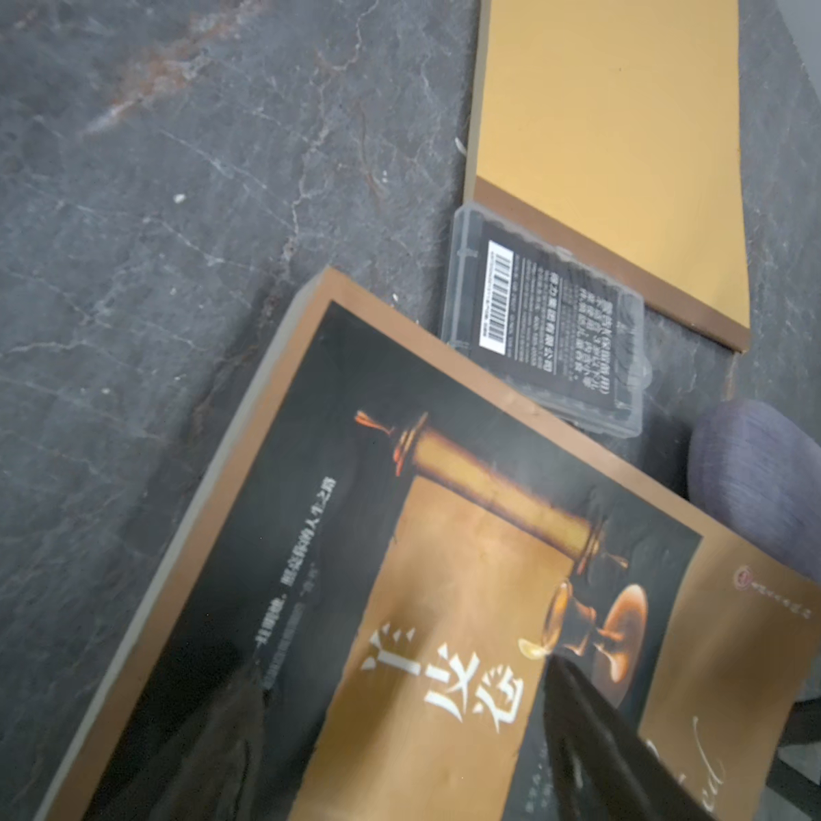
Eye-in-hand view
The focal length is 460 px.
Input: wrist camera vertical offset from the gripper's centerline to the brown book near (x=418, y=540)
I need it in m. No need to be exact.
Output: up by 0.01
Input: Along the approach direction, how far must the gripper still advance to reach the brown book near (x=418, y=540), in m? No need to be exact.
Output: 0.03
